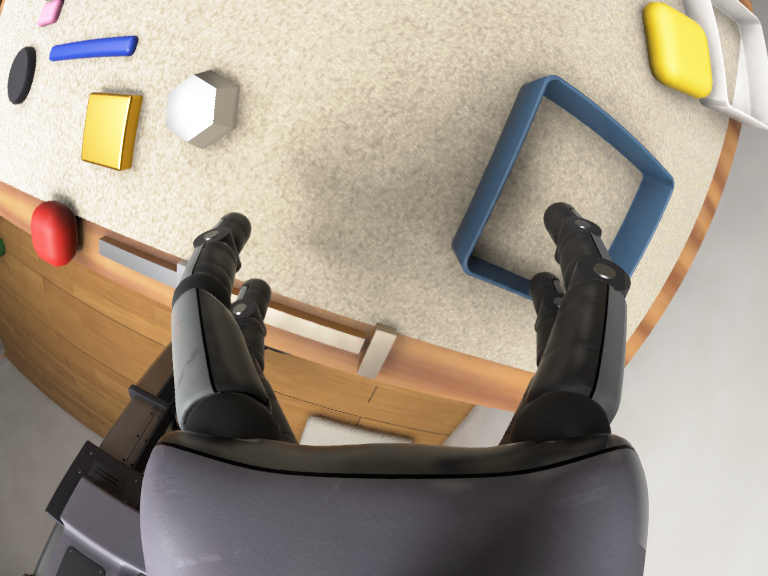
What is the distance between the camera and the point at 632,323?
0.765 feet

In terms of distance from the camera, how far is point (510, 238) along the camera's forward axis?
0.200 m

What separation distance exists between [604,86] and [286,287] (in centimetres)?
27.8

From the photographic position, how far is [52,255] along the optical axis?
167 millimetres

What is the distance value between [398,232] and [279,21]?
165 mm

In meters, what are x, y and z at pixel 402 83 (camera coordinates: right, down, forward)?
(0.011, -0.122, 0.155)

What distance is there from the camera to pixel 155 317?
1275 mm

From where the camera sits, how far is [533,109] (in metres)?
0.131

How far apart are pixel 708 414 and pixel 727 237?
46.1 centimetres

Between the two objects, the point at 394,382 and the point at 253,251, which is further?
the point at 394,382

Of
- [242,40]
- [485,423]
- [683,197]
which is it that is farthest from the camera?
[485,423]

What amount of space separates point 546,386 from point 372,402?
1.540 m

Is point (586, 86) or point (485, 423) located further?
point (485, 423)

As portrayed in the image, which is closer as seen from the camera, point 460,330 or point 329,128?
point 329,128

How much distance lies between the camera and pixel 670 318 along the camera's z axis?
0.599 metres

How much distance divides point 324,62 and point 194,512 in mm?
206

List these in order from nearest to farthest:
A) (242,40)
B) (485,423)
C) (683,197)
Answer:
(242,40) → (683,197) → (485,423)

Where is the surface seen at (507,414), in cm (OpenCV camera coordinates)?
(55.0, 56.4, 121.3)

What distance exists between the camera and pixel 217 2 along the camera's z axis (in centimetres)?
12.1

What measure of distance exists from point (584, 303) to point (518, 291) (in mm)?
126

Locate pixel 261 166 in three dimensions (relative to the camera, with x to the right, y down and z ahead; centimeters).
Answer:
(-8.0, -7.9, 17.9)

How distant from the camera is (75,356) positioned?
4.884 ft

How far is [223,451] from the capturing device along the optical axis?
0.111 ft
